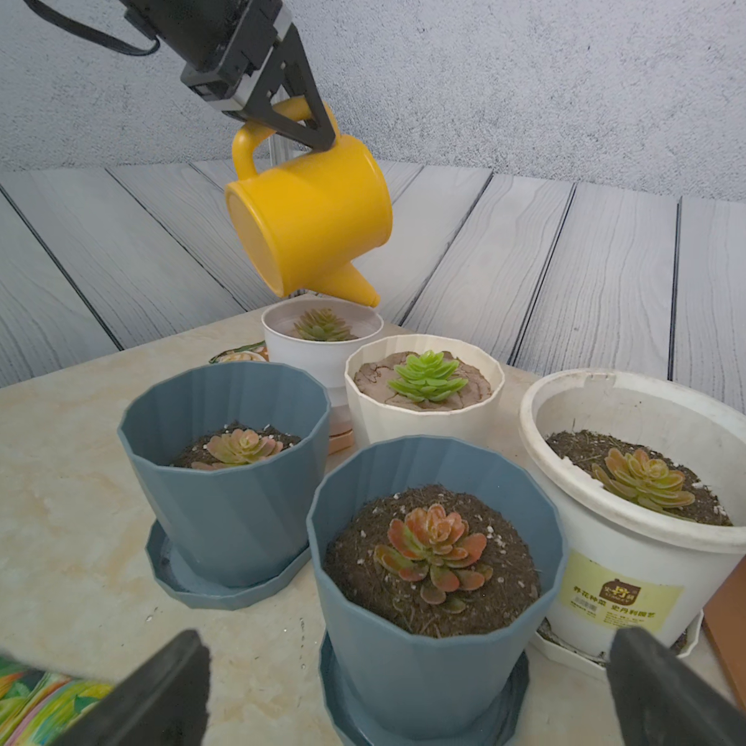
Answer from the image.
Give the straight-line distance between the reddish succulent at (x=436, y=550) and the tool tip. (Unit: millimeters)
About 132 millimetres

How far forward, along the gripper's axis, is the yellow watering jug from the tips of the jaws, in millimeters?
About 306 millimetres

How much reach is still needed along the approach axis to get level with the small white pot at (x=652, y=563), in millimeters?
About 102 millimetres

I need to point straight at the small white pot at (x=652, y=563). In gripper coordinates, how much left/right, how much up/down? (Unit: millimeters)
126 millimetres right, 86 millimetres down

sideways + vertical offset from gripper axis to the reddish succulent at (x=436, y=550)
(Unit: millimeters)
11 millimetres right, 81 millimetres down

